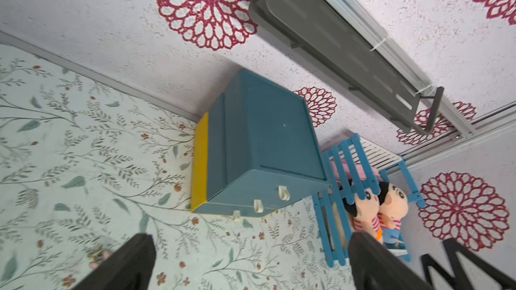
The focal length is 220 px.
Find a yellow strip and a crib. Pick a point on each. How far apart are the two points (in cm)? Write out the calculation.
Yellow strip: pixel (199, 163), depth ≈ 46.6 cm
Crib: pixel (336, 223), depth ≈ 64.6 cm
Difference across the image ≈ 41.0 cm
Depth difference = 64.6 - 46.6 = 18.0 cm
Total distance = √(difference across the image² + depth difference²) = √(41.0² + 18.0²) = 44.8 cm
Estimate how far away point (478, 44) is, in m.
0.472
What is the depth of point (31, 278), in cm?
28.6
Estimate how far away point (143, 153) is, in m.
0.452
